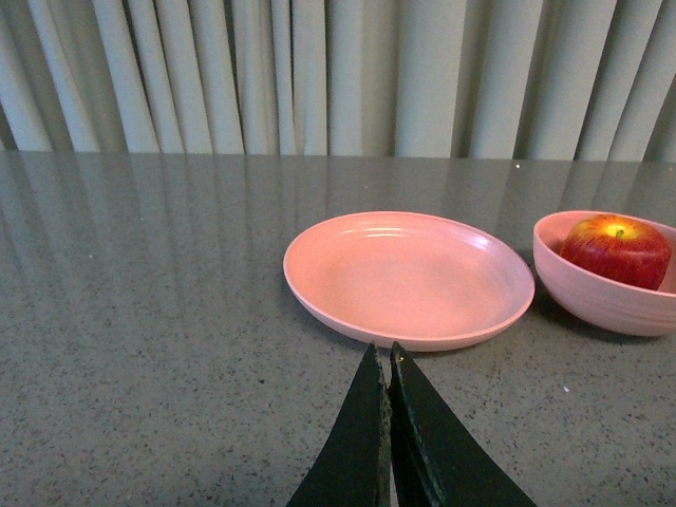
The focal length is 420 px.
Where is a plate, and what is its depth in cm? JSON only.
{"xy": [406, 275], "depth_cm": 36.4}
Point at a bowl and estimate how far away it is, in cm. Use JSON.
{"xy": [603, 296], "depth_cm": 26.9}
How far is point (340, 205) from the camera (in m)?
0.52
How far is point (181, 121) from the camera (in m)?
0.69
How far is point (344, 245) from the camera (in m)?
0.40
